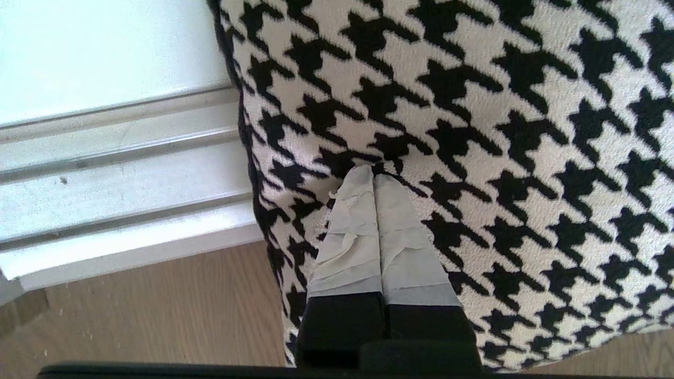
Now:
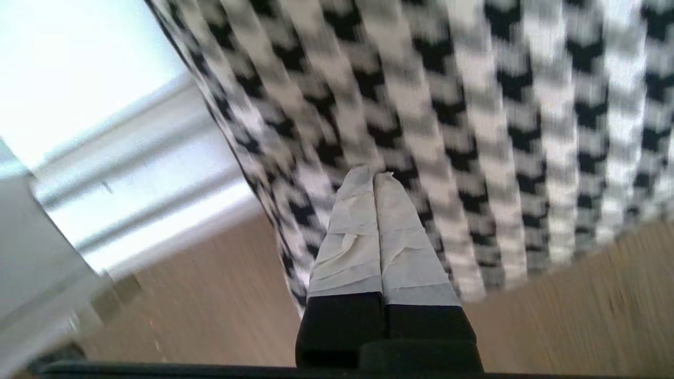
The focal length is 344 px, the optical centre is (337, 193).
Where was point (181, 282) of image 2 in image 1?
[106, 307]
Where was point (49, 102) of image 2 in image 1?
[28, 68]
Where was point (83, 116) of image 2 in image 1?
[66, 95]
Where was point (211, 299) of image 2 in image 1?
[136, 334]
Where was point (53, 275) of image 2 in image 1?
out of view
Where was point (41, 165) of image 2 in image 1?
out of view
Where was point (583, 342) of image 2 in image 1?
out of view
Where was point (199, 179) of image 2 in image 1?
[178, 196]
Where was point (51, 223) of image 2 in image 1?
out of view
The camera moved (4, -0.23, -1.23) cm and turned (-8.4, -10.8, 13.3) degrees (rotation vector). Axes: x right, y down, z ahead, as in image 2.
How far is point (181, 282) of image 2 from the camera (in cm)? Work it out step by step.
In image 1: (106, 307)
Lens distortion: small
With the camera's turn undone = (106, 307) rotated by (8.4, 10.8, -13.3) degrees = (219, 282)
Shift in x = 219 − 181 = 38 px
Pixels from centre = 219 − 337 = -118 px
Depth = (focal length × move right − pixels from centre × move ahead) / shift = (344 × 4 − (-118) × (-1.23)) / 38 = (1376 − 145.14) / 38 = 1230.86 / 38 = 32.4 cm
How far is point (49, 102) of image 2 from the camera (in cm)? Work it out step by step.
In image 1: (28, 68)
Lens distortion: small
With the camera's turn undone = (28, 68) rotated by (8.4, 10.8, -13.3) degrees = (96, 93)
Shift in x = 96 − 49 = 47 px
Pixels from centre = 96 − 337 = -241 px
Depth = (focal length × move right − pixels from centre × move ahead) / shift = (344 × 4 − (-241) × (-1.23)) / 47 = (1376 − 296.43) / 47 = 1079.57 / 47 = 23.0 cm
